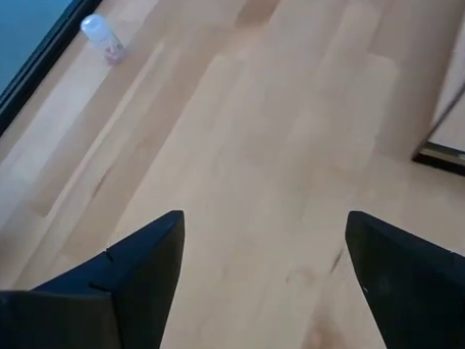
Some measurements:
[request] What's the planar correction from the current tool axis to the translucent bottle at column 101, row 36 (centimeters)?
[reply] left: 19.3 cm, then up: 7.9 cm
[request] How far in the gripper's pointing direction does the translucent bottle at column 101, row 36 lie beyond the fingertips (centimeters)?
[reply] approx. 38.6 cm
